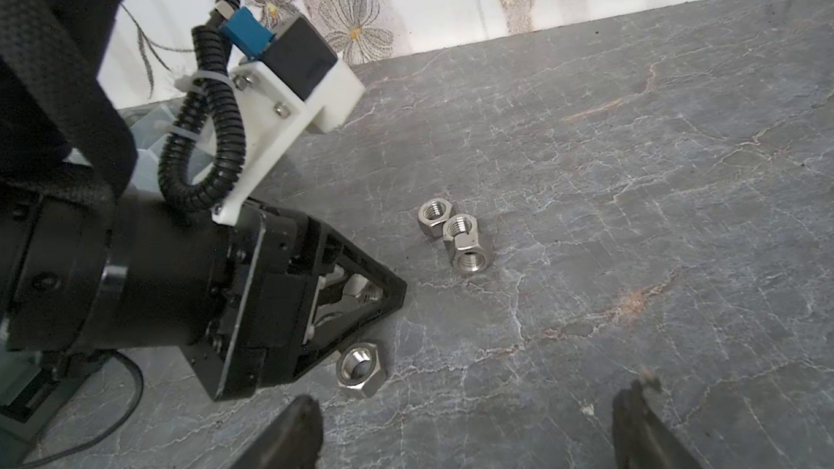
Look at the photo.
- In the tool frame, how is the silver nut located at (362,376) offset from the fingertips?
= Left by 5.4 cm, down by 10.5 cm, forward by 10.1 cm.
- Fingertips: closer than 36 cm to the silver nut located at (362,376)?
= Yes.
